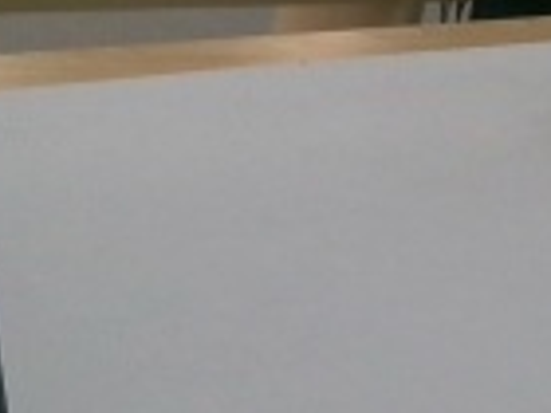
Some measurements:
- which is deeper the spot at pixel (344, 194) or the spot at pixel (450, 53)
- Looks like the spot at pixel (450, 53).
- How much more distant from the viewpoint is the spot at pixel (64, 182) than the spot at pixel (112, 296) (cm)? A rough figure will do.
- 6 centimetres, approximately.
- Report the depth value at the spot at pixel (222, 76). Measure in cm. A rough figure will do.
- 47 centimetres, roughly.
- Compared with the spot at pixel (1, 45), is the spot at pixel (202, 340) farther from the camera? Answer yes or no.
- No
